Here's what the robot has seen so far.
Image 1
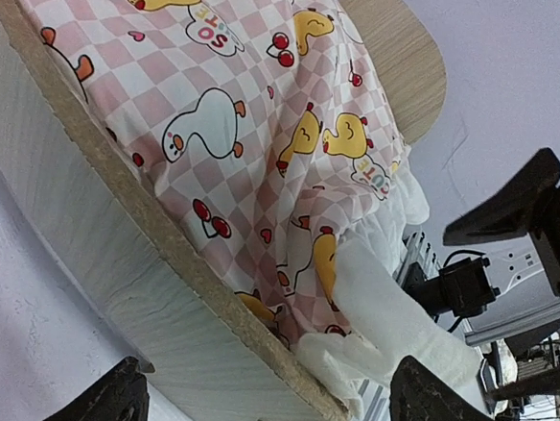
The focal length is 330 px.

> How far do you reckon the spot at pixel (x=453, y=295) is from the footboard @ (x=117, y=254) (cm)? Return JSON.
{"value_cm": 46.3}
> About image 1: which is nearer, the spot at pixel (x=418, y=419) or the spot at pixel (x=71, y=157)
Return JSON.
{"value": "spot at pixel (x=418, y=419)"}
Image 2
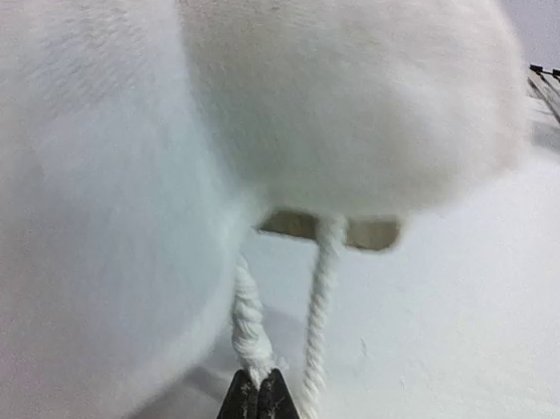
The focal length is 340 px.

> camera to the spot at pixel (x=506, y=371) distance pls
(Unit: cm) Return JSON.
{"value_cm": 10.3}
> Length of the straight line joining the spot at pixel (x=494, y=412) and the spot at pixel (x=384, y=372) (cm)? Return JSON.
{"value_cm": 4.6}
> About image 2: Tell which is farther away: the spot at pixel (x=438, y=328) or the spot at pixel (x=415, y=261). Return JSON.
{"value": "spot at pixel (x=415, y=261)"}
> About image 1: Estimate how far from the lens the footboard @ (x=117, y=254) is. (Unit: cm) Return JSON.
{"value_cm": 12.3}
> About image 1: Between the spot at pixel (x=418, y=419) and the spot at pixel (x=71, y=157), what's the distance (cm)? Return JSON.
{"value_cm": 14.7}
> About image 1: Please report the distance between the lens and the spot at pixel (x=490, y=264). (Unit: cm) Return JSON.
{"value_cm": 41.1}
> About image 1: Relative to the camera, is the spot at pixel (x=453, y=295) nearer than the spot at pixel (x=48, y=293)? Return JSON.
{"value": false}
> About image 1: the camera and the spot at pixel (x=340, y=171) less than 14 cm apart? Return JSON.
{"value": false}
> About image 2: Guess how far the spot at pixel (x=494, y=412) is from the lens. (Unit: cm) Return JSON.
{"value_cm": 9.1}
